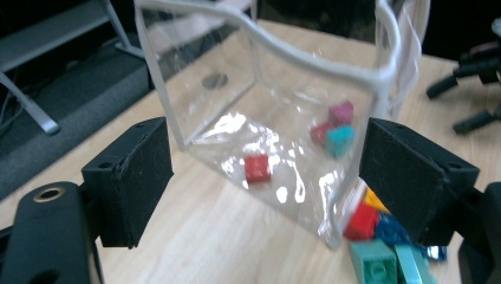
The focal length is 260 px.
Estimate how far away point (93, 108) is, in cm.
158.0
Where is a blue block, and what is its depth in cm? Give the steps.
Location: (339, 136)
Opposite edges: (336, 128), (344, 154)
Apparent span = sqrt((344 - 336)^2 + (154 - 128)^2) = 27 px
True span ≈ 3.6 cm
Depth = focal length * true span / apparent span = 260 * 3.6 / 27 = 34.7 cm
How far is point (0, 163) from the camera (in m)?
1.347
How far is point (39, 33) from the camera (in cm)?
157.5
